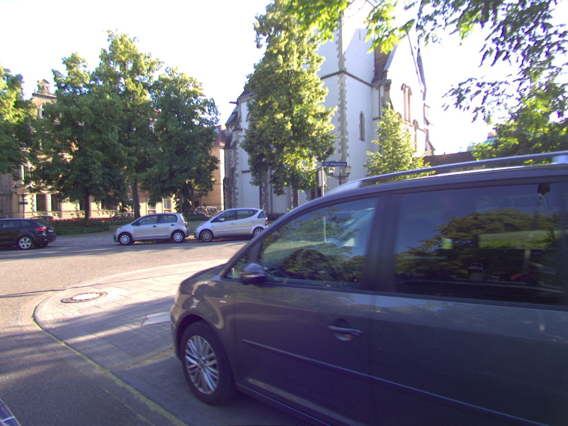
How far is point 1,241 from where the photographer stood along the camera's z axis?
48.3ft

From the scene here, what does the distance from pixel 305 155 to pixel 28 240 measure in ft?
48.8

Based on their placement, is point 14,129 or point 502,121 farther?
point 14,129

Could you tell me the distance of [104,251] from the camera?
553 inches

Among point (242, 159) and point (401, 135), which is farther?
point (242, 159)

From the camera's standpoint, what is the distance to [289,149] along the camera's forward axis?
23412mm

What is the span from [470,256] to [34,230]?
17.6 metres

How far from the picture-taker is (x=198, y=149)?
21.0 m

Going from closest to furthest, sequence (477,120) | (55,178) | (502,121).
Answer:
1. (477,120)
2. (502,121)
3. (55,178)

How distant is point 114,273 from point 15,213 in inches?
1891

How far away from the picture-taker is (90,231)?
901 inches

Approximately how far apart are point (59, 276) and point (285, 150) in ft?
49.9

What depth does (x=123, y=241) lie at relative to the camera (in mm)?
15945

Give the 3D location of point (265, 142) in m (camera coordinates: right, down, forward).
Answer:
(-1.22, -4.34, 22.48)

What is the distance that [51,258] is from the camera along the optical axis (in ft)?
38.8

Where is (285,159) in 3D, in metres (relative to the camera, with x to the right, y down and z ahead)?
(0.10, -3.20, 21.77)

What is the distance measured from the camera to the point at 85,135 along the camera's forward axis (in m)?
23.7

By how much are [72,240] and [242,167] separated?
19.1 meters

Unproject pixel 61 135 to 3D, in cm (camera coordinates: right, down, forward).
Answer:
(-1485, -506, 2267)

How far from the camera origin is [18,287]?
24.3ft

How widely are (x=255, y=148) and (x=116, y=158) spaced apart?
37.0 ft

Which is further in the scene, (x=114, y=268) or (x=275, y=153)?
(x=275, y=153)

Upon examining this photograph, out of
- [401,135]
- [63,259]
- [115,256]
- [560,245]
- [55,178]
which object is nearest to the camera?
[560,245]
